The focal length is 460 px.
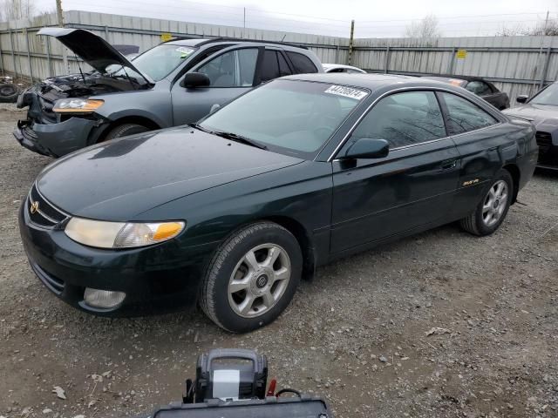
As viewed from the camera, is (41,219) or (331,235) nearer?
(41,219)

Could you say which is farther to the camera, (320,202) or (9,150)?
(9,150)

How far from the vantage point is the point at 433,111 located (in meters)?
3.86

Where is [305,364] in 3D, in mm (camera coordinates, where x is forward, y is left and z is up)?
(2621, -151, -885)

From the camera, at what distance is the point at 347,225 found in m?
3.15

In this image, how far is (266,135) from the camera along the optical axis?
3.36 m

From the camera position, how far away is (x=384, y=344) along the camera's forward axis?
285 cm

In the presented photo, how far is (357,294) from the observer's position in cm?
338

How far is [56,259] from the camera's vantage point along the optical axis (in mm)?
2400

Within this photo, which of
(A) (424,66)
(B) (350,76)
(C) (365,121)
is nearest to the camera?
(C) (365,121)

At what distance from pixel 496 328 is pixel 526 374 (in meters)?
0.46

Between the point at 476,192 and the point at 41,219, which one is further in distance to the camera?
the point at 476,192

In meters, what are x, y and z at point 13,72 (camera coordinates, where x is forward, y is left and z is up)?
(17.33, 9.98, 5.13)

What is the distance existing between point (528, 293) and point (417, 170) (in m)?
1.30

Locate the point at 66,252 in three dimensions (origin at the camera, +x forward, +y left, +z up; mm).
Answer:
(2359, 1087, -225)

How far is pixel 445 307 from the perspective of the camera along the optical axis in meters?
3.30

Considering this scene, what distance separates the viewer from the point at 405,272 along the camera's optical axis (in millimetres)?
3793

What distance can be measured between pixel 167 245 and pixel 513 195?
3823 mm

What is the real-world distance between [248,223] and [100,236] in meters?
0.79

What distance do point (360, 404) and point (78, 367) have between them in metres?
1.53

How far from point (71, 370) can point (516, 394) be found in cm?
240

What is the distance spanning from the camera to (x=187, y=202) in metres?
2.46

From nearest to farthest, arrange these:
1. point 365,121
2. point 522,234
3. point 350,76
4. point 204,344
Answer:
point 204,344 → point 365,121 → point 350,76 → point 522,234
